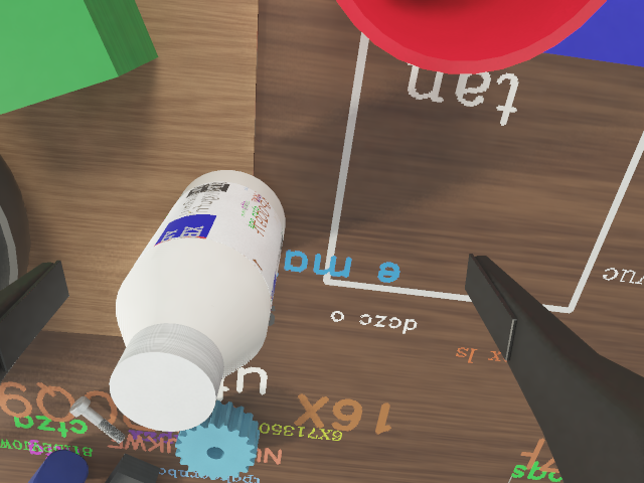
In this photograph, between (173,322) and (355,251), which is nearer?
(173,322)

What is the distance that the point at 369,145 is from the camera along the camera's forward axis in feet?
0.755

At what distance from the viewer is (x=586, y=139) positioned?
0.228 meters

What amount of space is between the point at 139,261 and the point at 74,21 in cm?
7.9

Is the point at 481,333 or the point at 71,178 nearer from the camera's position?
the point at 71,178

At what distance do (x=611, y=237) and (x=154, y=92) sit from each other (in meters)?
0.224

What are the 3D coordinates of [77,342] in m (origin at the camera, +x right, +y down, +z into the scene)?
(-0.135, 0.056, 0.284)

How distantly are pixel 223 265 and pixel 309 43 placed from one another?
103mm

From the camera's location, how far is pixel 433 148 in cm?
23.0

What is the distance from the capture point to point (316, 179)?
238 mm

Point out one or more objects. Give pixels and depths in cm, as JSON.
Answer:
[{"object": "bottle", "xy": [197, 300], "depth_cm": 15.7}, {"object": "block", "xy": [66, 46], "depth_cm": 16.7}, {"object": "gear", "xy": [220, 443], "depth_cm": 29.4}, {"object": "bolt", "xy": [96, 419], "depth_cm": 30.1}]

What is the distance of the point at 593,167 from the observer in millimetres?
234

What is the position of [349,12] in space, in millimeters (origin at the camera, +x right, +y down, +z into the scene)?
(6, -53, 118)

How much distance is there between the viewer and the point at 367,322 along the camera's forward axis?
275mm

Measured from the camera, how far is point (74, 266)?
25.9 cm

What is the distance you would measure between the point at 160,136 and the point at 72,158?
0.043 m

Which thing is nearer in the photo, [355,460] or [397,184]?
[397,184]

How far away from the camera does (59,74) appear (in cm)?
17.2
